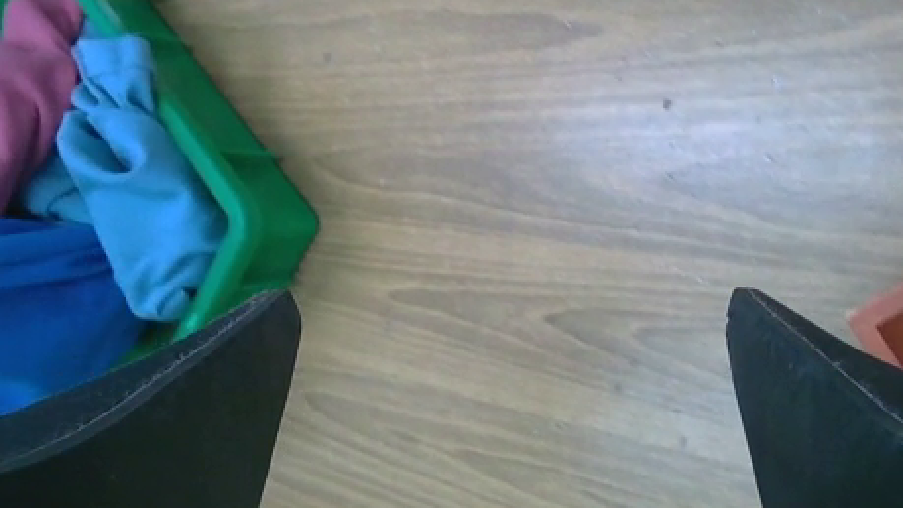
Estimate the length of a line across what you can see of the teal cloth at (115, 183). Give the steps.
Physical span: about 13.3 cm
Edge pixels: (73, 95), (179, 319)
Span in pixels = sqrt((179 - 73)^2 + (319 - 95)^2) = 248 px
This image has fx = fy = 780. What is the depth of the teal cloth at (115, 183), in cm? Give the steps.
Depth = focal length * physical span / span in pixels = 780 * 13.3 / 248 = 41.8 cm
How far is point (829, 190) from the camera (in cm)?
28.4
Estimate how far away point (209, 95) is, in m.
0.47
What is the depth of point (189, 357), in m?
0.11
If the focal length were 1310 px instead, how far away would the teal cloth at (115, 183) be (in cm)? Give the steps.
Depth = focal length * physical span / span in pixels = 1310 * 13.3 / 248 = 70.3 cm
